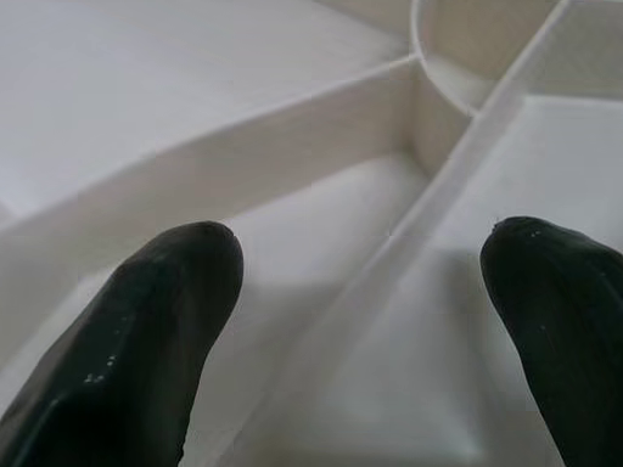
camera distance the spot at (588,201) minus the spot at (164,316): 6 cm
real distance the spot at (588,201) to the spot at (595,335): 7 cm
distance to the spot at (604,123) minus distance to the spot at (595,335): 5 cm
